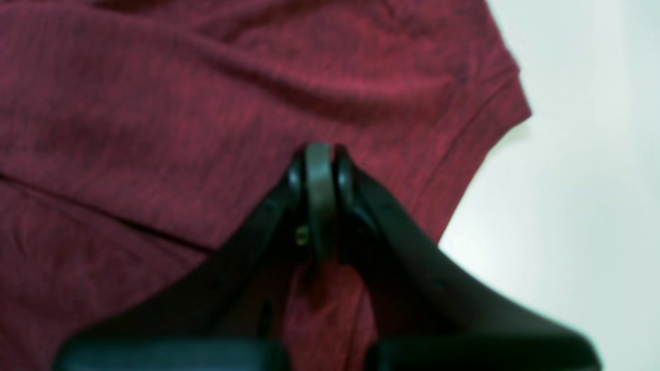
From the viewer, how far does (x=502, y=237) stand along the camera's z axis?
5.15 inches

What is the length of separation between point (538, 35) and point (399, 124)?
85mm

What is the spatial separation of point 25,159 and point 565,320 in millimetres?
249

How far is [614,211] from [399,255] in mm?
146

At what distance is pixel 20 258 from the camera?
11.0 cm

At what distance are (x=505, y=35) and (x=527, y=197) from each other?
7.9 cm

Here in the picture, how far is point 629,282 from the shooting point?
0.138 meters

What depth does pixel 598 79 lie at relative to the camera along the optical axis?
0.141 meters

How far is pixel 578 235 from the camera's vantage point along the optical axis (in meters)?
0.136

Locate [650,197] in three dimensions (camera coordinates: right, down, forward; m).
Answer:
(0.164, 0.006, 0.142)

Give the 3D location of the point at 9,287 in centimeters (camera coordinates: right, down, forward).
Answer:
(-12.8, 4.1, 11.0)

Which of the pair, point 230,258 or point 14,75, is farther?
point 14,75

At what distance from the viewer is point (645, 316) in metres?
0.139

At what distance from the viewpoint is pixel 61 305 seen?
110 mm

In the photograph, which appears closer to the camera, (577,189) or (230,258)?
(230,258)

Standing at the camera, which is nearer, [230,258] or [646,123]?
[230,258]

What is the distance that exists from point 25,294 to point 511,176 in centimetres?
21.4

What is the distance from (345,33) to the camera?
0.133 metres

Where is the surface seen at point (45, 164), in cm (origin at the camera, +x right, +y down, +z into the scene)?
(-11.5, -0.9, 11.2)

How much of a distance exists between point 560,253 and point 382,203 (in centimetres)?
11.1

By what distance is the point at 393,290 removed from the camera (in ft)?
0.231
